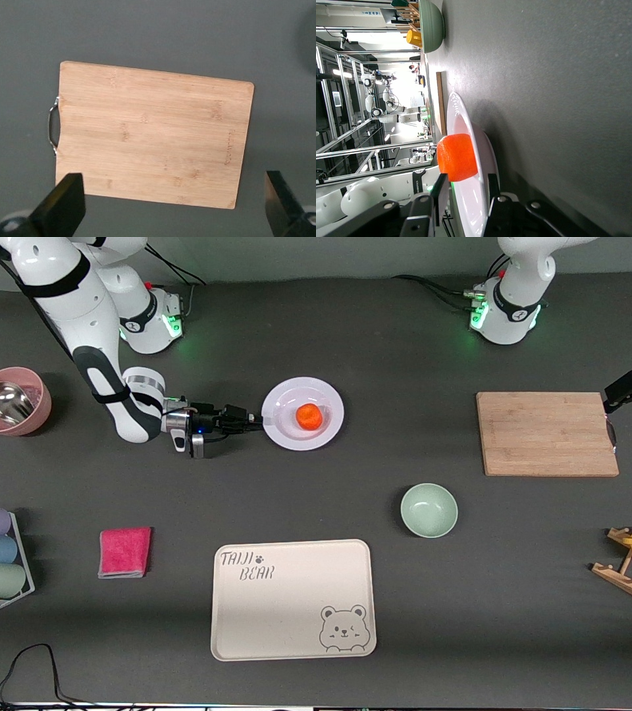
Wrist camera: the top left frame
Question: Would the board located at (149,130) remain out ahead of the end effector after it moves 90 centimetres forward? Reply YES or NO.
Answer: NO

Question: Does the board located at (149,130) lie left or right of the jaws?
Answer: Left

